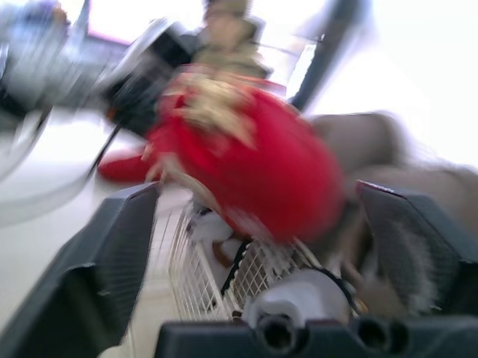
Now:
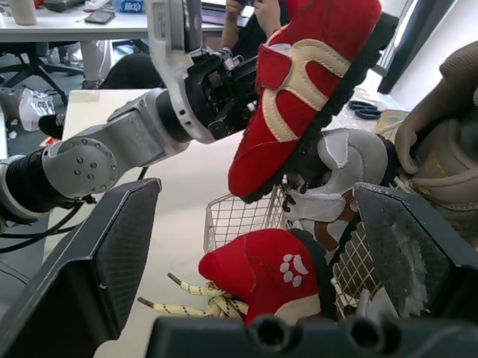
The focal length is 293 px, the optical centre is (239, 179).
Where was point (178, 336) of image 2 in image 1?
on the gripper
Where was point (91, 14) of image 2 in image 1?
out of view
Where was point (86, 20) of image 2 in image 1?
out of view
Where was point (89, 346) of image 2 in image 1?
on the gripper
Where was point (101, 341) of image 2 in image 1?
on the gripper
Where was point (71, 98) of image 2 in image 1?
out of view
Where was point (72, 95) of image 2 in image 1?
out of view
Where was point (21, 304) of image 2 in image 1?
on the gripper
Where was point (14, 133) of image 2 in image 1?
out of view
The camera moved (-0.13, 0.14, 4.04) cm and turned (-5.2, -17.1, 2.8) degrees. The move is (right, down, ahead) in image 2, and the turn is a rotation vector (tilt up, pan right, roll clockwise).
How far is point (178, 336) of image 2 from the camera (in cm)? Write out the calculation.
In image 1: it moves with the camera, so can't triangulate
Estimated depth ≈ 4.5 cm
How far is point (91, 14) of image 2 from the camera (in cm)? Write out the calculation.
In image 1: out of view, so can't triangulate
Estimated depth ≈ 106.3 cm
